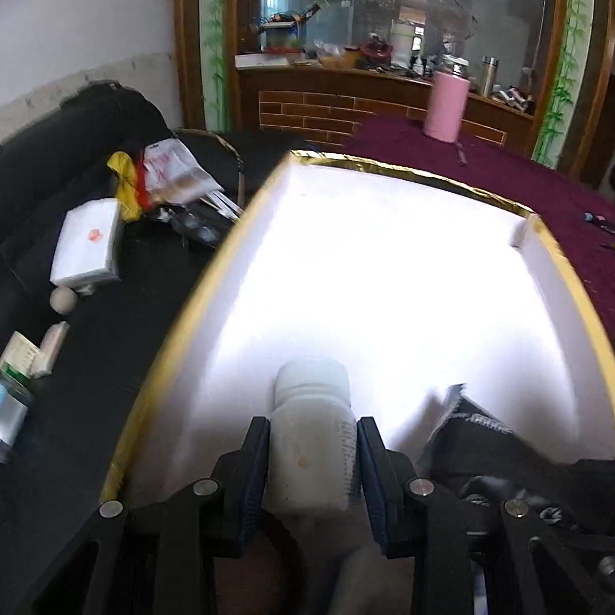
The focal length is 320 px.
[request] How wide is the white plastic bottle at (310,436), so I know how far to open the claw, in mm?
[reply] Looks like 31mm.
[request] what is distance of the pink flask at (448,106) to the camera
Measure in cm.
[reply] Somewhere near 42.2cm.
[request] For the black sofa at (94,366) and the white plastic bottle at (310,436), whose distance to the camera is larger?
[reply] The black sofa, I'd say.
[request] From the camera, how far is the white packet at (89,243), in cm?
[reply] Close to 61.6cm.
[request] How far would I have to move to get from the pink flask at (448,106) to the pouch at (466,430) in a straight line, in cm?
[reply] Just about 58.9cm.
